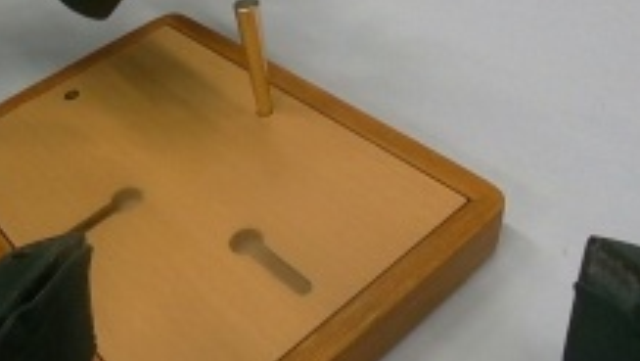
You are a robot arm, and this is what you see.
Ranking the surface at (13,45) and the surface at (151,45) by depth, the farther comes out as the surface at (13,45).
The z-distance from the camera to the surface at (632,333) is 85 millimetres.
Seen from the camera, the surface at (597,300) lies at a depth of 91 millimetres.
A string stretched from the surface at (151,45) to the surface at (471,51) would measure 131 millimetres.
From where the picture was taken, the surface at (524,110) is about 243 millimetres away.
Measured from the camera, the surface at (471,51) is 274 millimetres away.
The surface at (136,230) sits 186 millimetres from the camera.
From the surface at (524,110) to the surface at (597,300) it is 161 millimetres.
